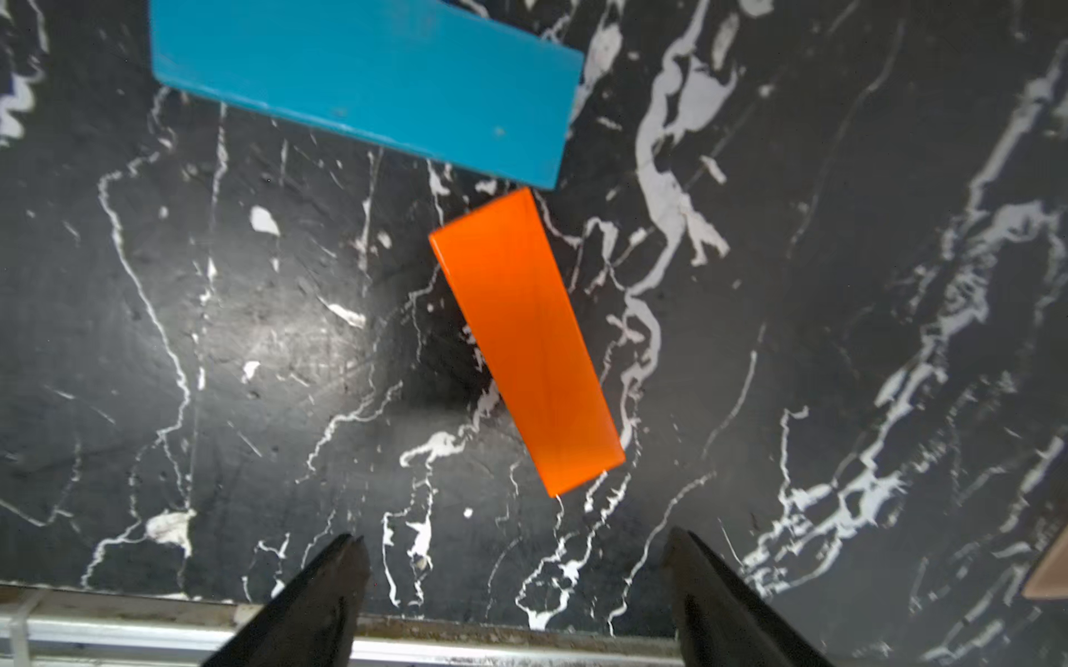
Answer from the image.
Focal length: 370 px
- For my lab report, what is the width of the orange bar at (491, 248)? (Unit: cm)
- Approx. 2.8 centimeters.
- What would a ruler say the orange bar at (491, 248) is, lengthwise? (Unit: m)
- Approx. 0.086 meters.
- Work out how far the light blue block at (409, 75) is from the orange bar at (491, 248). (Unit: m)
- Approx. 0.040 meters.
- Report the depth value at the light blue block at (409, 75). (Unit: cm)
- Approx. 8.4 centimeters.
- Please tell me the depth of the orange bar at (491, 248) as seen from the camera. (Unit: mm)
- Approx. 98 millimeters.
